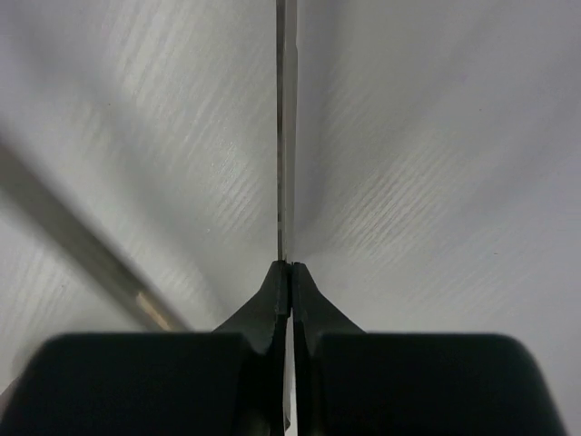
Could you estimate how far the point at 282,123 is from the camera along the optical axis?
0.13 meters

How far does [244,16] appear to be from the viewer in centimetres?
11.2

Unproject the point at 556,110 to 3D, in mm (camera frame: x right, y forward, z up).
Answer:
(91, 122, 39)

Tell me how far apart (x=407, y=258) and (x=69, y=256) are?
15.5 centimetres

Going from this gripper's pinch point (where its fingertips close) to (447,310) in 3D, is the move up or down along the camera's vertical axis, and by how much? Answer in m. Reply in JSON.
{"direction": "down", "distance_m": 0.023}

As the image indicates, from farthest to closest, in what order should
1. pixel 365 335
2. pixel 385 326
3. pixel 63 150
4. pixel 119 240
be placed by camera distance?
pixel 385 326 > pixel 119 240 > pixel 63 150 > pixel 365 335

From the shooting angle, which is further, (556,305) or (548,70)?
(556,305)

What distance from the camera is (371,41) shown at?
0.374 feet

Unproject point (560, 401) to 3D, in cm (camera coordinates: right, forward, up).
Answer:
(15.4, 20.4, -10.4)

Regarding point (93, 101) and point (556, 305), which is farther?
point (556, 305)

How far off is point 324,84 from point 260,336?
8.7cm

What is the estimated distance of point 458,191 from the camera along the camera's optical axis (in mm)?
139

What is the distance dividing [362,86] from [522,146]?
0.06 m

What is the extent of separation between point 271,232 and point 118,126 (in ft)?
0.23

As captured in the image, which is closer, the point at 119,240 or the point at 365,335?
the point at 365,335

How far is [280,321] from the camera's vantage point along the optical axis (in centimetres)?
8.5

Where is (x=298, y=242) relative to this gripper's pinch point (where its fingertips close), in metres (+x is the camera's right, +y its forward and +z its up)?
(0.004, 0.006, 0.010)

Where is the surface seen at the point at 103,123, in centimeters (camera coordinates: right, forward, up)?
(-7.1, 13.1, 3.7)

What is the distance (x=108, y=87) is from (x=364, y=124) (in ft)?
0.30

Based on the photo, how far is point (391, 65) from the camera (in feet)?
0.39

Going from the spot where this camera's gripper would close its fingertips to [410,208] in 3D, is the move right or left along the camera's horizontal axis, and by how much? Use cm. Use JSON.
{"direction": "right", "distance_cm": 4.9}

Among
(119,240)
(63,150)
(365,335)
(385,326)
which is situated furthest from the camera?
(385,326)

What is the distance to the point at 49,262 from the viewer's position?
0.17 meters

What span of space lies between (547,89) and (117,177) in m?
0.16

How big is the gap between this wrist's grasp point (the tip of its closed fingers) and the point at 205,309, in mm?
57

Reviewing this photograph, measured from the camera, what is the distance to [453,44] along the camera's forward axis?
0.11 metres

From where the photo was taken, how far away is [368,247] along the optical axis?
155 mm
